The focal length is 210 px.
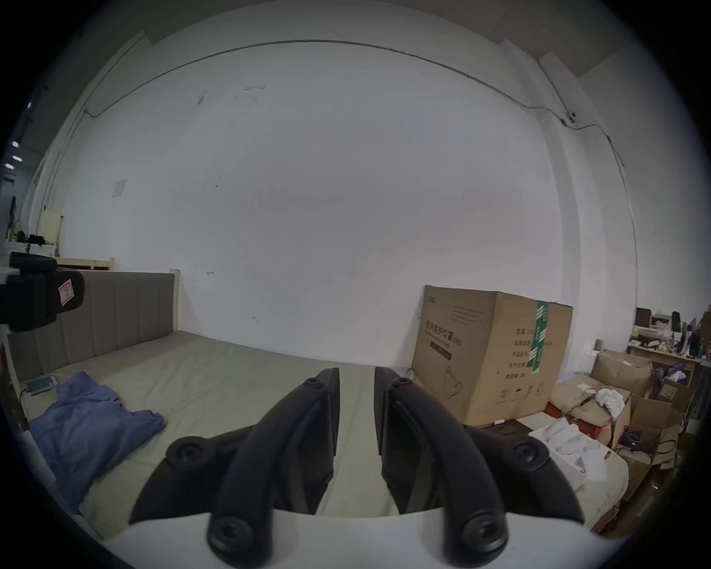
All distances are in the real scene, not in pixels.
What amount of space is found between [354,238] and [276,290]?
51.8 cm

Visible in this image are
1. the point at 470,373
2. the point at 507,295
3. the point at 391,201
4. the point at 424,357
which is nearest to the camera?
the point at 507,295

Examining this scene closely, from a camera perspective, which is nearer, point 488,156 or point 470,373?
point 470,373

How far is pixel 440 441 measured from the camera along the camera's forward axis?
5.0 centimetres

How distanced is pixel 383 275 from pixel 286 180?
794mm

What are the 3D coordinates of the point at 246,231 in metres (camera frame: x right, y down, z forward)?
(-0.621, -0.306, 1.079)

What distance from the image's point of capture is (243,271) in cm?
108.2

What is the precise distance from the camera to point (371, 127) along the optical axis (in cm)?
112.2

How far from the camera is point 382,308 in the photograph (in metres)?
1.15

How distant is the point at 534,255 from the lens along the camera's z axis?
1.19 metres

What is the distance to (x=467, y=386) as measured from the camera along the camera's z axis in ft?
2.01

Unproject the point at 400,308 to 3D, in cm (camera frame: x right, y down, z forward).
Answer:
(25.5, 13.0, 115.9)

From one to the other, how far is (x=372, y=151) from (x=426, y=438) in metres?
1.39

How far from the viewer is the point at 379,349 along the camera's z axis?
45.35 inches

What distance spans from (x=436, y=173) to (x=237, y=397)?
1.54 meters

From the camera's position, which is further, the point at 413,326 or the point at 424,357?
the point at 413,326

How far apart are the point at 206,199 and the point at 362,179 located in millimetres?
987

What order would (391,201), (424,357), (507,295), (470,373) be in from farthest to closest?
(391,201) > (424,357) > (470,373) > (507,295)

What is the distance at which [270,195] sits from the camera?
1086 mm

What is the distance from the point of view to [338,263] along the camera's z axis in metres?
1.13

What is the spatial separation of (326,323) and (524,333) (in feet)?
3.06

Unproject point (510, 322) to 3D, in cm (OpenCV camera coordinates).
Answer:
(50.9, 12.4, 56.3)
